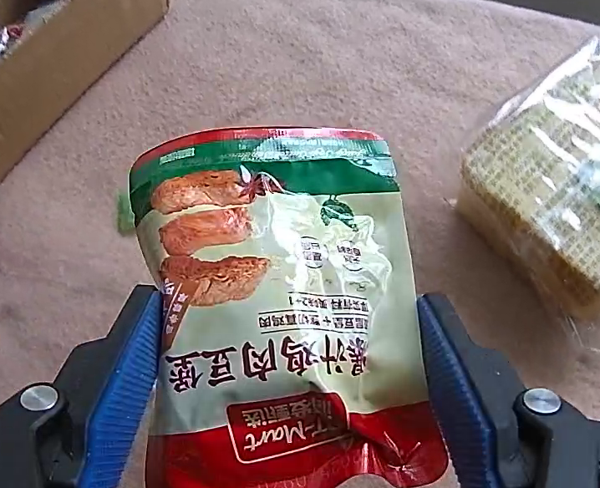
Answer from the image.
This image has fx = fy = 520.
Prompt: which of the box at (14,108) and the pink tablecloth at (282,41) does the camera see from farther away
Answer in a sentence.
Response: Between the box at (14,108) and the pink tablecloth at (282,41), the more distant from the lens is the pink tablecloth.

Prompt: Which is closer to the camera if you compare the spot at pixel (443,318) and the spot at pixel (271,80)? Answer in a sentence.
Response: Depth-wise, of the spot at pixel (443,318) and the spot at pixel (271,80), the nearer is the spot at pixel (443,318).

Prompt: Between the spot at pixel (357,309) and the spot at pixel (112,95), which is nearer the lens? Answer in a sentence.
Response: Of the spot at pixel (112,95) and the spot at pixel (357,309), the camera is closer to the spot at pixel (357,309).

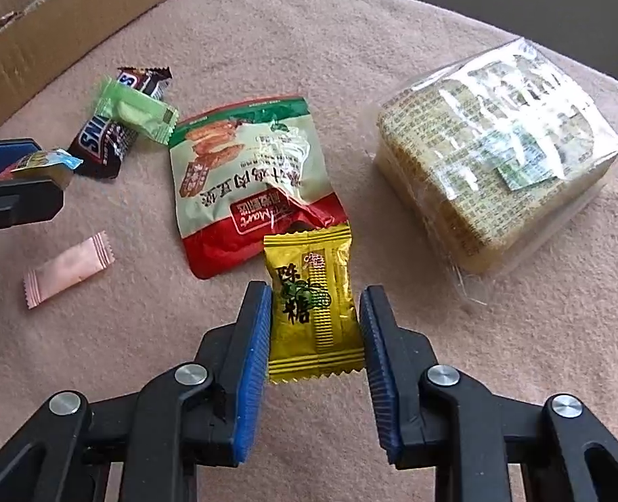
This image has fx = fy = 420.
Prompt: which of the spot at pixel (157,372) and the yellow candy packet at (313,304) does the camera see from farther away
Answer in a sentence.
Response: Between the spot at pixel (157,372) and the yellow candy packet at (313,304), the more distant from the lens is the spot at pixel (157,372).

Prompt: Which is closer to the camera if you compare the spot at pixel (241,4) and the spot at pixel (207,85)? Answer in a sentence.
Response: Depth-wise, of the spot at pixel (241,4) and the spot at pixel (207,85), the nearer is the spot at pixel (207,85).

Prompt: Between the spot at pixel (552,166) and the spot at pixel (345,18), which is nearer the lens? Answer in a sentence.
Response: Of the spot at pixel (345,18) and the spot at pixel (552,166), the camera is closer to the spot at pixel (552,166).

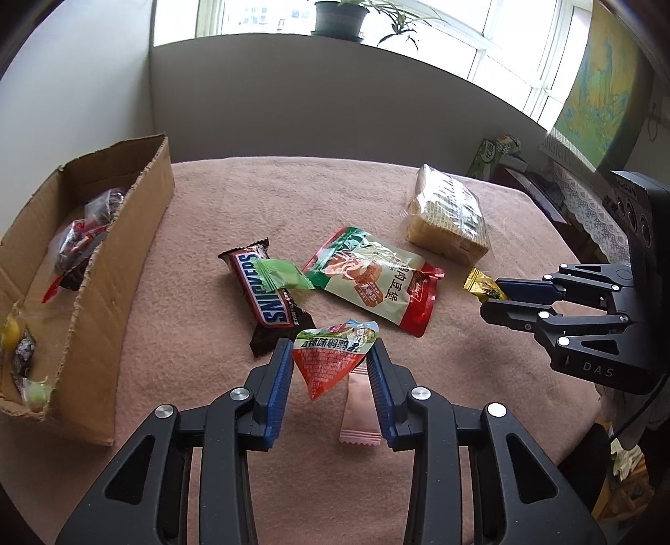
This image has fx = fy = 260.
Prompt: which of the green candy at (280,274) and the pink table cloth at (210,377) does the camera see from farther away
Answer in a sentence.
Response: Between the green candy at (280,274) and the pink table cloth at (210,377), the more distant from the lens is the green candy.

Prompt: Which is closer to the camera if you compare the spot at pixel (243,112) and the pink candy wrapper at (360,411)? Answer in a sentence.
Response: Depth-wise, of the spot at pixel (243,112) and the pink candy wrapper at (360,411), the nearer is the pink candy wrapper at (360,411).

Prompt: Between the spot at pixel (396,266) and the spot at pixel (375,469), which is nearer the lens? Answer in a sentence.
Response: Of the spot at pixel (375,469) and the spot at pixel (396,266), the camera is closer to the spot at pixel (375,469).

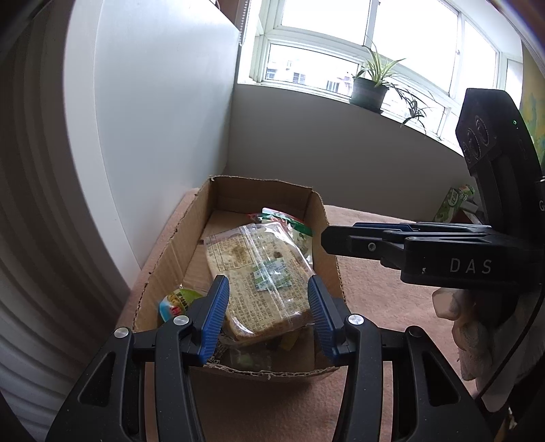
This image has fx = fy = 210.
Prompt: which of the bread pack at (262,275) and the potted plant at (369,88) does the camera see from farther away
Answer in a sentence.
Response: Between the bread pack at (262,275) and the potted plant at (369,88), the more distant from the lens is the potted plant.

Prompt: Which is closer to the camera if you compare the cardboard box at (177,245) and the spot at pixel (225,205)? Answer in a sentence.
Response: Depth-wise, of the cardboard box at (177,245) and the spot at pixel (225,205), the nearer is the cardboard box at (177,245).

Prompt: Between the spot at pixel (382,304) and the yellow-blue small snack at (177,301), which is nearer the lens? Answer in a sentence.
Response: Of the yellow-blue small snack at (177,301) and the spot at pixel (382,304), the camera is closer to the yellow-blue small snack at (177,301).

